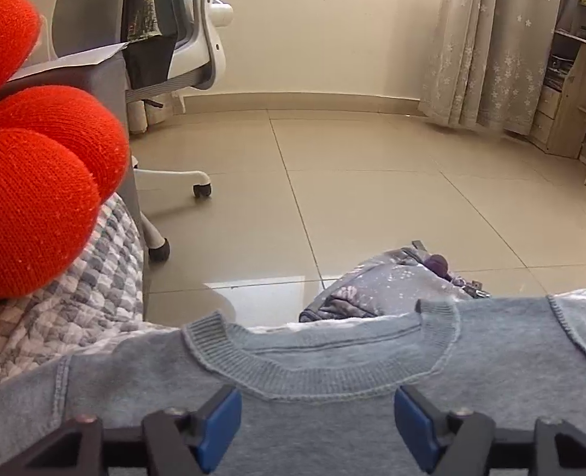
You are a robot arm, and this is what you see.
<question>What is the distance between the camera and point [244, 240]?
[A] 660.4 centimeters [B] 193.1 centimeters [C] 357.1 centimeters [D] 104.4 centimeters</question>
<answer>D</answer>
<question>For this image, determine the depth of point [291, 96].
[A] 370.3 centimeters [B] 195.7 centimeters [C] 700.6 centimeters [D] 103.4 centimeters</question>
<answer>B</answer>
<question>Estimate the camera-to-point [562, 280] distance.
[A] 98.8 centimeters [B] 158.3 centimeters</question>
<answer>A</answer>
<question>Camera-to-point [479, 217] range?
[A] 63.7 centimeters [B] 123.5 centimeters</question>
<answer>B</answer>
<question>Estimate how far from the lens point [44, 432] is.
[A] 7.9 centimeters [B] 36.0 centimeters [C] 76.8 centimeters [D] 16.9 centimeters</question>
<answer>D</answer>
